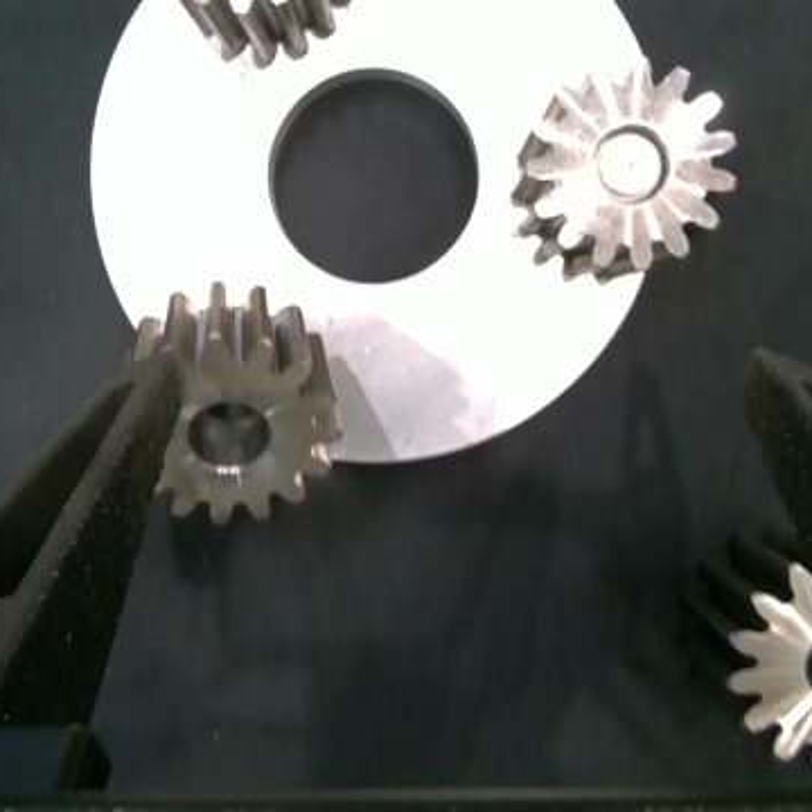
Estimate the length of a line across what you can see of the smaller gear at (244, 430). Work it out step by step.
Physical size ≈ 5.0 cm
Opposite edges: (220, 284), (259, 518)
Apparent size = sqrt((259 - 220)^2 + (518 - 284)^2) = 237 px
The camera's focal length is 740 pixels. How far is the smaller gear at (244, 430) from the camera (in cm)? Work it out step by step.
Distance from the camera = focal length * physical size / apparent size = 740 * 5.0 / 237 = 15.6 cm
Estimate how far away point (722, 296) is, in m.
0.182
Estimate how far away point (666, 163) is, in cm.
14.8
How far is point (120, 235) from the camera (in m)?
0.180
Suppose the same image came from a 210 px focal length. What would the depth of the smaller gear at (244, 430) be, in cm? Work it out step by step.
Distance from the camera = focal length * physical size / apparent size = 210 * 5.0 / 237 = 4.4 cm
